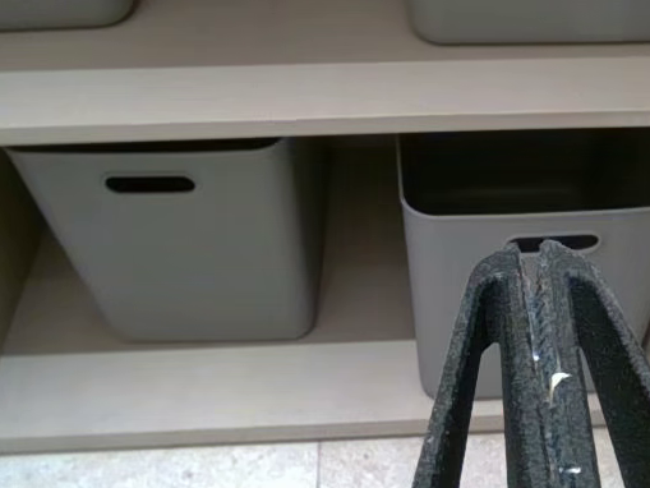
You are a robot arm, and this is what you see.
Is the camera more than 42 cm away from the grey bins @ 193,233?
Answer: yes
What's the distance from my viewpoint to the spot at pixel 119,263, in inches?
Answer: It's about 34.0 in away.
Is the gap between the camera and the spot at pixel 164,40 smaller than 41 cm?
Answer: no
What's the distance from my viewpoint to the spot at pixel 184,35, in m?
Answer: Somewhere near 0.680 m.
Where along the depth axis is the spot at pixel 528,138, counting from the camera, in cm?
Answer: It's 86.4 cm away.
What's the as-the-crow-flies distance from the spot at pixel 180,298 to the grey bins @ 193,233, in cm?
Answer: It comes to 10.8 cm.
